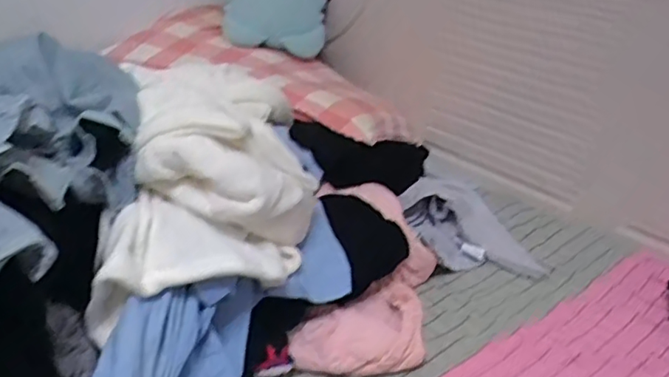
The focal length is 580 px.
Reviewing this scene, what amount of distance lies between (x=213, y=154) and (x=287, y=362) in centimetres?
30.7

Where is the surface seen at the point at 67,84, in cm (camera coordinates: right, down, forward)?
(-35.2, -13.7, 76.9)

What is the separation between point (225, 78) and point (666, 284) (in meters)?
0.86

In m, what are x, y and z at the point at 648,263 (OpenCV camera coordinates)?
(0.568, 0.135, 1.053)

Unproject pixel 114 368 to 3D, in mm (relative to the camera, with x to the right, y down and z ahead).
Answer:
(-222, 181, 587)

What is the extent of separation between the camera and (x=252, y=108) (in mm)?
1047

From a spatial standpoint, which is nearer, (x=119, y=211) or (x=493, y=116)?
(x=119, y=211)

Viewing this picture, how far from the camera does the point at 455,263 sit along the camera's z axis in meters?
1.10

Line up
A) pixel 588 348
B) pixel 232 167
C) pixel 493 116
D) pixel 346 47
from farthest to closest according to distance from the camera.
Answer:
pixel 346 47
pixel 493 116
pixel 588 348
pixel 232 167

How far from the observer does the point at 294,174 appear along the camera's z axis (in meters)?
0.80

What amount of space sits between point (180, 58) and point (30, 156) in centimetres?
80.3

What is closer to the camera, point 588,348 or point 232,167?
point 232,167

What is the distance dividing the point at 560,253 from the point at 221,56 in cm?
84.8

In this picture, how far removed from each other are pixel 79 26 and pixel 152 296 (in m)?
1.41

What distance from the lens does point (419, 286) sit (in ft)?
3.33

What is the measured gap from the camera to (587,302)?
97.8 cm

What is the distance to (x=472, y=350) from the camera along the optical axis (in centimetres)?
87.1

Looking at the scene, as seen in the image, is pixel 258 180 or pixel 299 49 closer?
pixel 258 180

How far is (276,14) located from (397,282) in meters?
0.84

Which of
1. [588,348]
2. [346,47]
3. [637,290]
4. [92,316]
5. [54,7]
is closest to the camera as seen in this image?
[92,316]

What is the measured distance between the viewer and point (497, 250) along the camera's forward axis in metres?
1.09

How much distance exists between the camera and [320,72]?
1445mm

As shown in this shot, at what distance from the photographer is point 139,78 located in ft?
3.04
